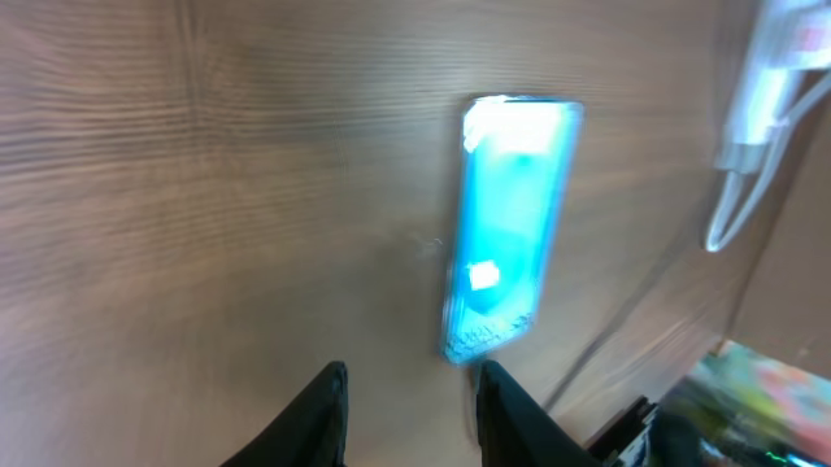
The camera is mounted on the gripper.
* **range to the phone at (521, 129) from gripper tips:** 14 centimetres.
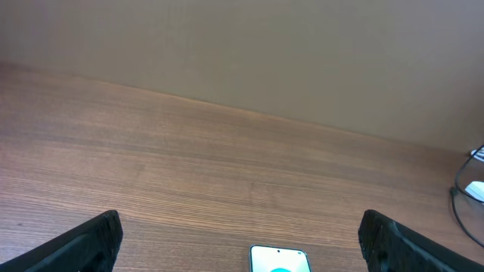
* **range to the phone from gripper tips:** 21 centimetres.
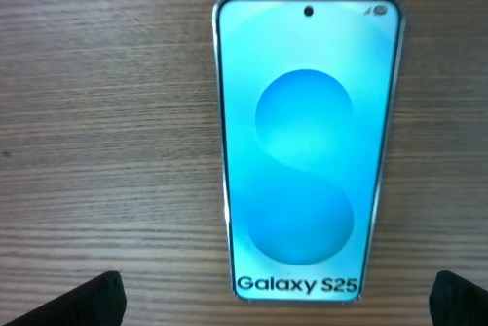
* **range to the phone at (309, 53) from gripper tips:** 8 centimetres.
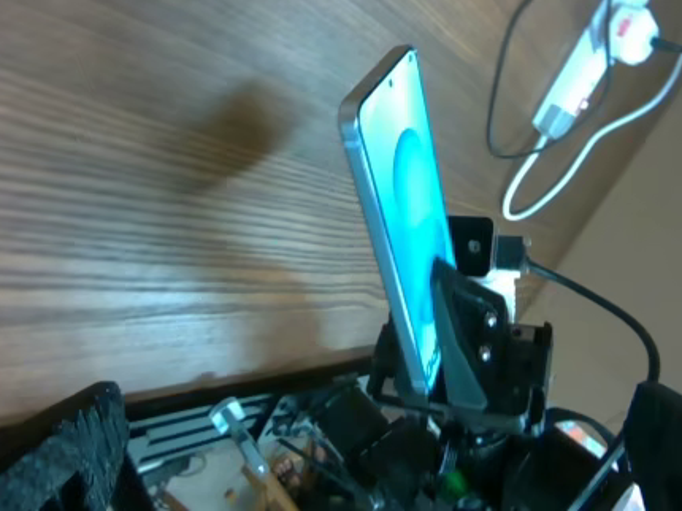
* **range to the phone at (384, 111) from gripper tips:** 12 centimetres.
